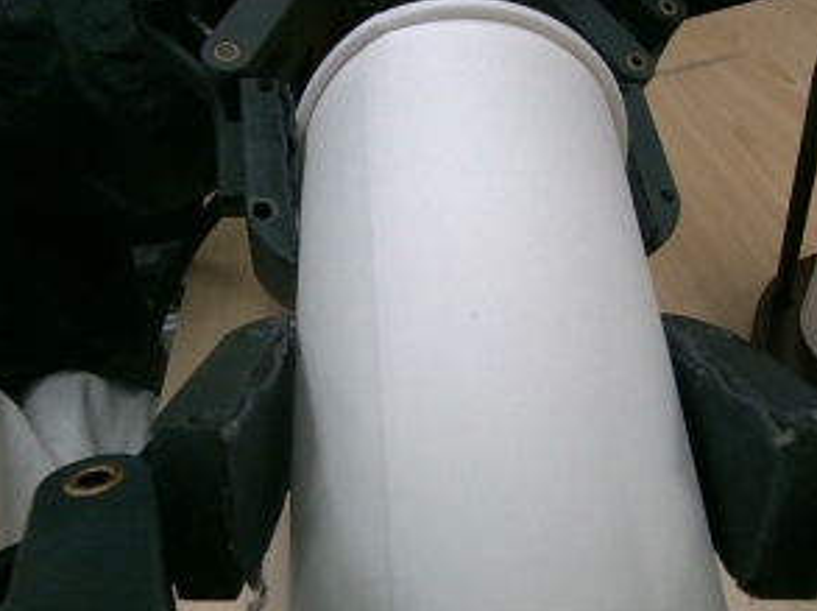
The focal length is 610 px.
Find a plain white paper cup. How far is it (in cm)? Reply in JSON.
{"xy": [503, 537], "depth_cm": 5.9}
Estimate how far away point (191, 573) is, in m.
0.067
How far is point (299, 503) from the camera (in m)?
0.074
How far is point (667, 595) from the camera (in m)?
0.060
